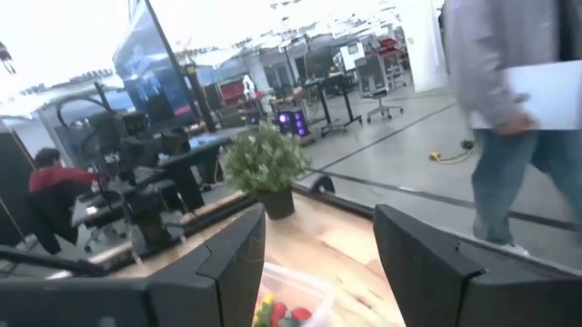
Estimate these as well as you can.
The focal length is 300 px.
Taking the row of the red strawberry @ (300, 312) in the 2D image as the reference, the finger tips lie above it.
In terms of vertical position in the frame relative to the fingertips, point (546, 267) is further down.
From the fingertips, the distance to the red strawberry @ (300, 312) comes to 29 centimetres.
